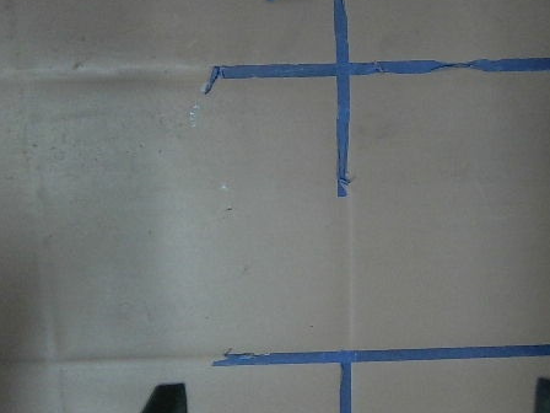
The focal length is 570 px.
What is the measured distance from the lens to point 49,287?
49.2 centimetres

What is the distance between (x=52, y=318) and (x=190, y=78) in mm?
234

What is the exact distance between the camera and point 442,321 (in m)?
0.48

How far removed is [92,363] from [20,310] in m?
0.07

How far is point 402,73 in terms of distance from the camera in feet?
1.46

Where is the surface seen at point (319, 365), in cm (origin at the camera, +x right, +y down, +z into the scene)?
(3.9, 13.6, 49.3)

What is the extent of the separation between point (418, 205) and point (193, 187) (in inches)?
7.27

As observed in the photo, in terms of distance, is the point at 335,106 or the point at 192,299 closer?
the point at 335,106

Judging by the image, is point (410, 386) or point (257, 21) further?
point (410, 386)

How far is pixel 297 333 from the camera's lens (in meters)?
0.49

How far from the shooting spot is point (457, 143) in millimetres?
453

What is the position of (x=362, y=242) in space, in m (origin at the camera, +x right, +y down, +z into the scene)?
(0.073, 0.030, 0.472)

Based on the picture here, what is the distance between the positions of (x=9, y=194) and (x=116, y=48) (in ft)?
0.48

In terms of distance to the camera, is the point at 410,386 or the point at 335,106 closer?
the point at 335,106

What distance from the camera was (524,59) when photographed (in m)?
0.44

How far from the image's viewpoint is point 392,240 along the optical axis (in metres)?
0.47

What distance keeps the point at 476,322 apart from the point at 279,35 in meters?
0.29

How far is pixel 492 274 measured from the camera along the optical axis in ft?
1.55

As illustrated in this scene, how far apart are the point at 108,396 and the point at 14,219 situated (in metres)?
0.17

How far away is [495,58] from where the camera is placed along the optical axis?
1.440ft

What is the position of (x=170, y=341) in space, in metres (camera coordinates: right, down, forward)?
(-0.088, 0.114, 0.496)
